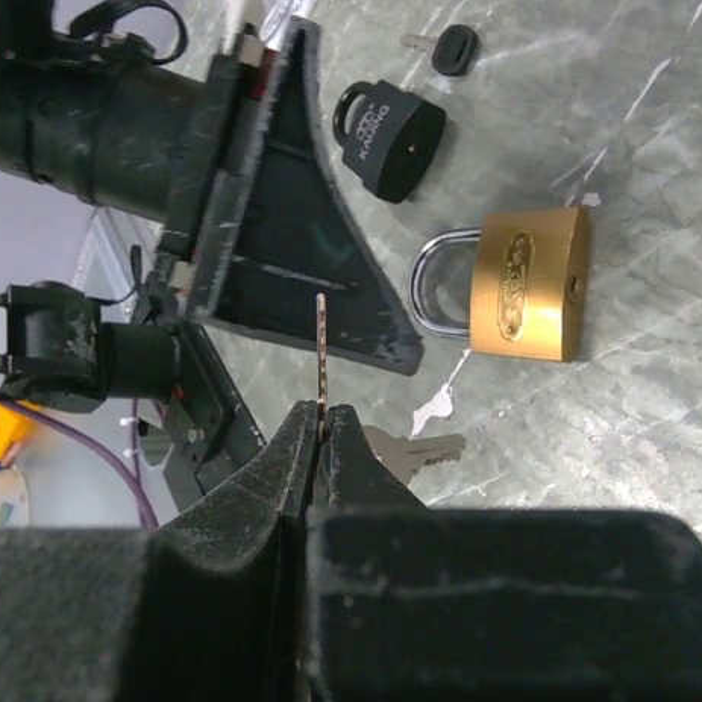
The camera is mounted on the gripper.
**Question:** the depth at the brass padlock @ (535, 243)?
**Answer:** Roughly 29.1 centimeters from the viewpoint.

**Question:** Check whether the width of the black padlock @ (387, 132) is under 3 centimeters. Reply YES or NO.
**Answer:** NO

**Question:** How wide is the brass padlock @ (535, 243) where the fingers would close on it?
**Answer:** About 6.5 centimeters.

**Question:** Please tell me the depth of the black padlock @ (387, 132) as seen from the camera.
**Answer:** Maybe 35.2 centimeters.

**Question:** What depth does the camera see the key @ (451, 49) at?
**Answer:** 35.4 centimeters or so.

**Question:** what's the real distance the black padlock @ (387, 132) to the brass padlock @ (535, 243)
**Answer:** I get 11.1 centimeters.

